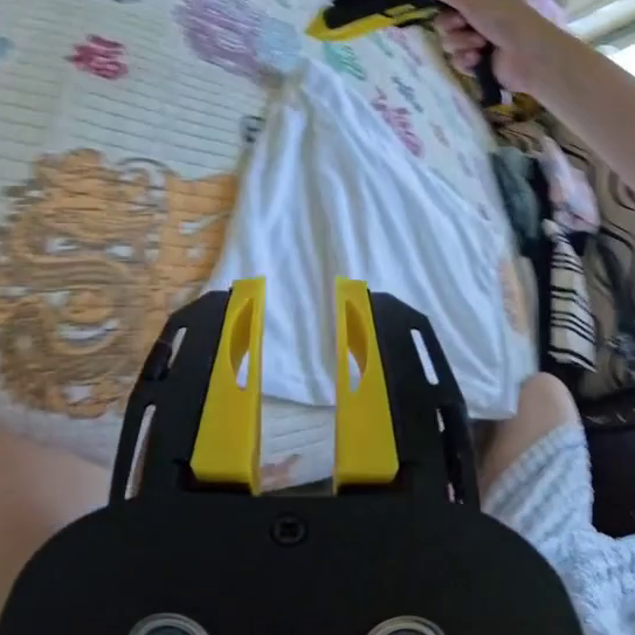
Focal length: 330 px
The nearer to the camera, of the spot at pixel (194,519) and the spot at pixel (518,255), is the spot at pixel (194,519).
